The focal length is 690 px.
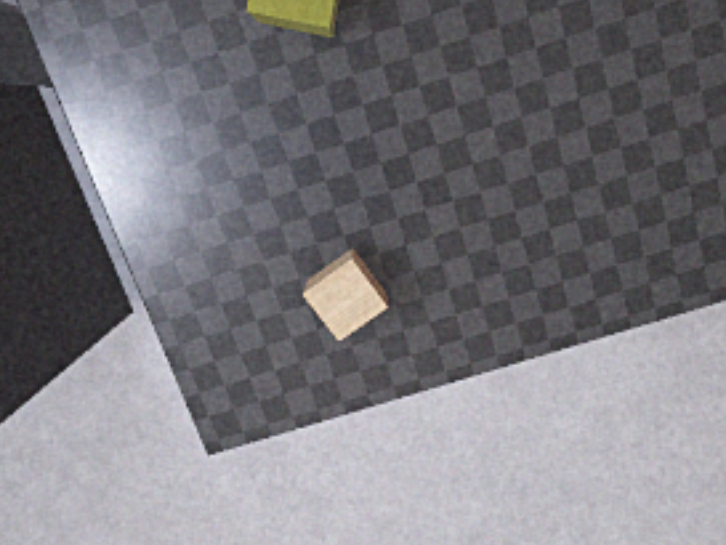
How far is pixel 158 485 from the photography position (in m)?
1.356

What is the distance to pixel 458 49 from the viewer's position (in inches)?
17.05

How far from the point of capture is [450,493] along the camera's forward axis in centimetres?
136.1

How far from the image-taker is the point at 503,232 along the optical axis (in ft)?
1.500

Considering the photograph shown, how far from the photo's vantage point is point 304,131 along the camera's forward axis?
0.443 m

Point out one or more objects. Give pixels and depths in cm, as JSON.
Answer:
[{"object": "cube", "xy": [344, 293], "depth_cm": 42.7}]

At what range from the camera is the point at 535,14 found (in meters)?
0.429

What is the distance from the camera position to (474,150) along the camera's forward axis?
1.463 ft

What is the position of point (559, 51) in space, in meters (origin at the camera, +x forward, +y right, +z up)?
(0.433, 0.122, 0.136)

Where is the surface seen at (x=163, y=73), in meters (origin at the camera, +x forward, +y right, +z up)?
(0.436, -0.123, 0.122)

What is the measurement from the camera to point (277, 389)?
481 millimetres
